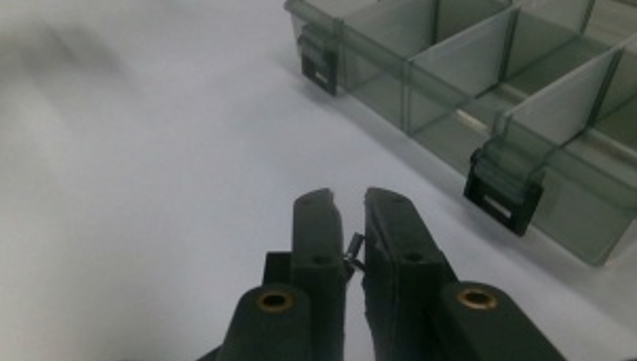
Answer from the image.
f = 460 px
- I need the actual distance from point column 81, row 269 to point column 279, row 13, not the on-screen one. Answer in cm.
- ~21.6 cm.
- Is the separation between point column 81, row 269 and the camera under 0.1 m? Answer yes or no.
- No.
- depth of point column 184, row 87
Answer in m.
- ~0.272 m.
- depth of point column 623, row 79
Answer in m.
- ~0.182 m.
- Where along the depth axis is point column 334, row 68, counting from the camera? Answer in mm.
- ~231 mm.
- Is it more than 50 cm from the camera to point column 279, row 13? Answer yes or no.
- No.
